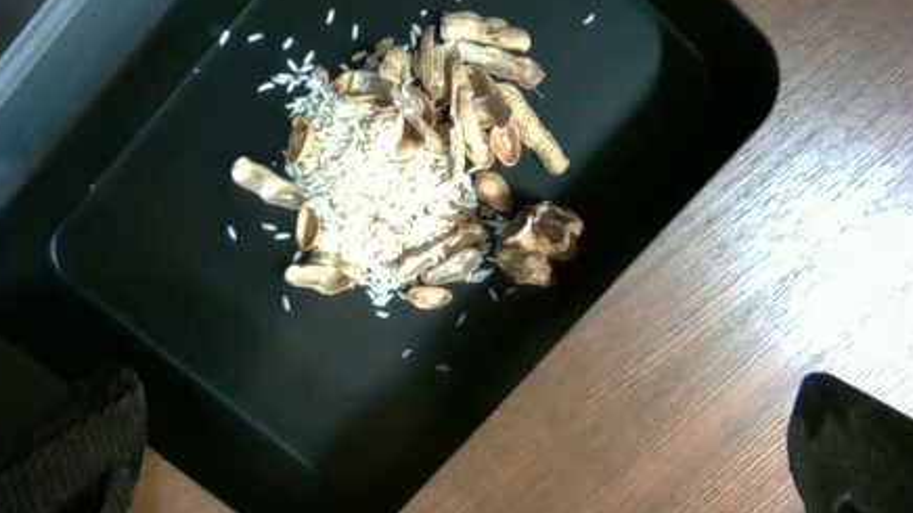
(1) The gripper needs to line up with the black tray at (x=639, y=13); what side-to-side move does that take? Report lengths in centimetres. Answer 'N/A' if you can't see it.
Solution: Right 7.3 cm
